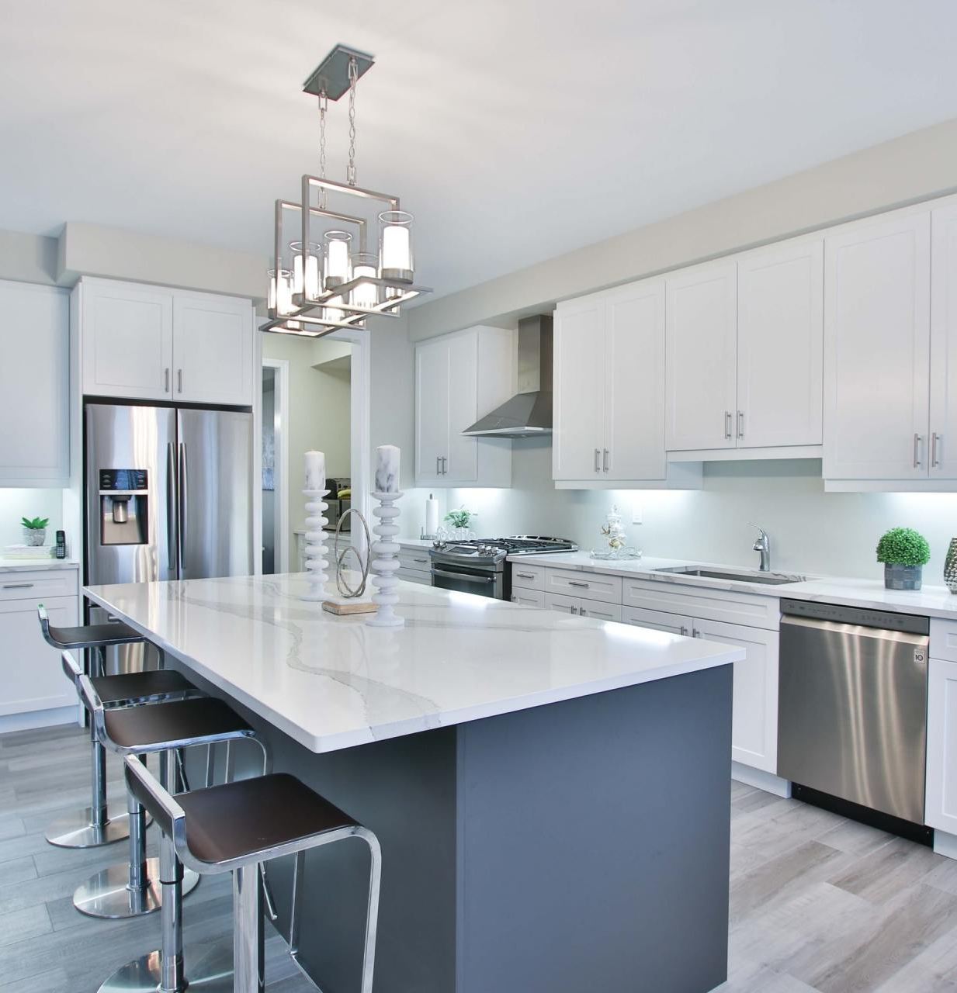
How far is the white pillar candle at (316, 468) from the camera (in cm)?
267.6
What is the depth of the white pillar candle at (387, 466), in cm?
221.1
